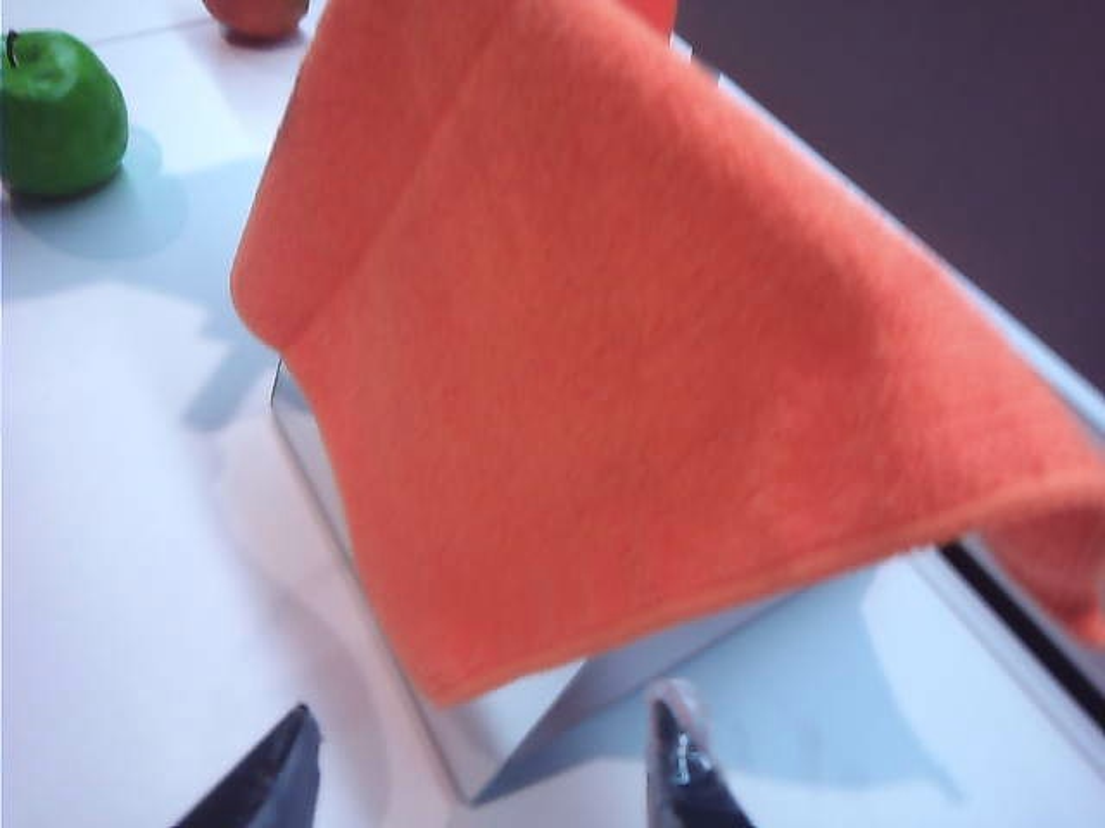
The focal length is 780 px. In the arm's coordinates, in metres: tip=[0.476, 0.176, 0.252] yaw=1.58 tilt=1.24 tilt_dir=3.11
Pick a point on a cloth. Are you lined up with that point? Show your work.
Cloth: pixel (622, 345)
Going straight down, the gripper lands: below the picture
Gap right in the picture ≈ 0.024 m
Gap up in the picture ≈ 0.095 m
Picture right, in the arm's axes = (cos(yaw), sin(yaw)) = (cos(1.58), sin(1.58)) = (-0.009, 1.000)
Picture up, in the arm's axes = (-sin(yaw), cos(yaw)) = (-1.000, -0.009)
Move = gap right × picture right + gap up × picture up = 0.024 × (-0.009, 1.000) + 0.095 × (-1.000, -0.009) = (-0.095, 0.023) m
Target = tip + move = (0.476, 0.176) + (-0.095, 0.023) = (0.381, 0.199) m
Distance to move = √((-0.095)² + 0.023²) = 0.098 m
Lined up (within 0.02 m)? 0.098 ≥ 0.02, so no
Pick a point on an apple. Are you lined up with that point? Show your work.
Apple: pixel (61, 112)
Going straight down, the gripper lands: below the picture
Gap right in the picture ≈ -0.230 m
Gap up in the picture ≈ 0.321 m
Picture right, in the arm's axes = (cos(yaw), sin(yaw)) = (cos(1.58), sin(1.58)) = (-0.009, 1.000)
Picture up, in the arm's axes = (-sin(yaw), cos(yaw)) = (-1.000, -0.009)
Move = gap right × picture right + gap up × picture up = -0.230 × (-0.009, 1.000) + 0.321 × (-1.000, -0.009) = (-0.319, -0.233) m
Target = tip + move = (0.476, 0.176) + (-0.319, -0.233) = (0.157, -0.057) m
Distance to move = √((-0.319)² + (-0.233)²) = 0.395 m
Lined up (within 0.02 m)? 0.395 ≥ 0.02, so no
